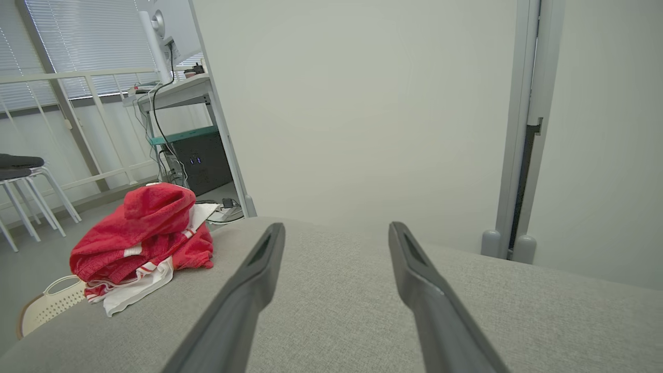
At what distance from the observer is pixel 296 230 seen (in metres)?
0.504

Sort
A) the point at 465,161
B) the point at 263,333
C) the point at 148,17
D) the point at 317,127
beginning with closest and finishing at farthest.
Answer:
1. the point at 263,333
2. the point at 465,161
3. the point at 317,127
4. the point at 148,17

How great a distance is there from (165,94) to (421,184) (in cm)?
135.1

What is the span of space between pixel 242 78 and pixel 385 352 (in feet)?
3.183

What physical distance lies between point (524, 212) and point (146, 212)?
2.419 ft

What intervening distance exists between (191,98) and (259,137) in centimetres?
58.3

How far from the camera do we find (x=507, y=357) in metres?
0.202

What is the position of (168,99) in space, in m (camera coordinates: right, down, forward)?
(-0.863, -0.571, 1.328)

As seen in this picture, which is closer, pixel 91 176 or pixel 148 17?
pixel 148 17

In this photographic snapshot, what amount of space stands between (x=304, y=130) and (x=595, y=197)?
2.438 ft

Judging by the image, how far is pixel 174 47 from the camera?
4.057ft

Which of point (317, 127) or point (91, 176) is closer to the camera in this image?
point (317, 127)

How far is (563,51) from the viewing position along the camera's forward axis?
1.411ft

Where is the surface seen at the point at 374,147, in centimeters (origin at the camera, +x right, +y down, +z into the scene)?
(12.0, -16.7, 71.8)

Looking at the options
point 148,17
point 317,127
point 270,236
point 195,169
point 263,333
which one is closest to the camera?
point 270,236

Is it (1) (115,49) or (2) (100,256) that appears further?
(1) (115,49)

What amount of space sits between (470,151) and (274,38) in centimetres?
64.6

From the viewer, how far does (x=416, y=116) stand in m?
0.621

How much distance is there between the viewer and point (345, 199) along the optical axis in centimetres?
85.3

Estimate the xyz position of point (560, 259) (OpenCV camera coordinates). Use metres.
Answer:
(0.517, 0.119, 0.559)

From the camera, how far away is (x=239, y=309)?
0.069 metres

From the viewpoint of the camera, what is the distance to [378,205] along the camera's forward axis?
78.5 centimetres

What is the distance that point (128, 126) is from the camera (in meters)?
2.255
